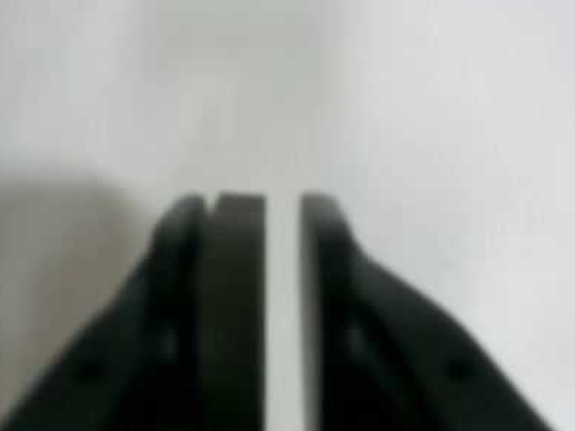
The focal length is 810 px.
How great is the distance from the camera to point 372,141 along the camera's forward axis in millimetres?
159

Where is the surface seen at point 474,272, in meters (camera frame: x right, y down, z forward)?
(0.037, 0.012, 0.160)

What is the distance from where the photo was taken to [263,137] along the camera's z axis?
0.502 ft

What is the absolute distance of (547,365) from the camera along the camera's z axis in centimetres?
16.2

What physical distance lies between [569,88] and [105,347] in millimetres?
121

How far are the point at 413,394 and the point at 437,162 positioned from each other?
0.291 ft

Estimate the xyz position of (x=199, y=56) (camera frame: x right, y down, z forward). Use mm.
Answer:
(-16, -29, 153)

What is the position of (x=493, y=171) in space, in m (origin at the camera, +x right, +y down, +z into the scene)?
(0.041, -0.008, 0.164)

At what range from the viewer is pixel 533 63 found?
16.8 centimetres

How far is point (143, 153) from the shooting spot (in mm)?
148

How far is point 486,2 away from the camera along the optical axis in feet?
0.549

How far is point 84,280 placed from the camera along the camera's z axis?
0.474 feet

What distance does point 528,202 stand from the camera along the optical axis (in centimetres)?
16.5

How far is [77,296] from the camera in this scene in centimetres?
14.4
